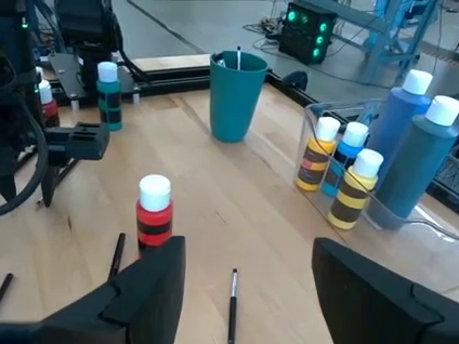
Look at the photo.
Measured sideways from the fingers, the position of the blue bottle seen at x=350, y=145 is 151mm to the right.
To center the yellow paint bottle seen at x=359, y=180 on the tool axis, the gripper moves 144mm to the right and 70mm down.
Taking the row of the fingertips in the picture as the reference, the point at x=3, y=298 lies below it.
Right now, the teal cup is 425mm from the gripper tips.
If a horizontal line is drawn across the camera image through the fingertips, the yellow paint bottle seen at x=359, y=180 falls above it.
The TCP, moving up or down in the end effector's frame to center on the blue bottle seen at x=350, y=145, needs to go 44mm down.
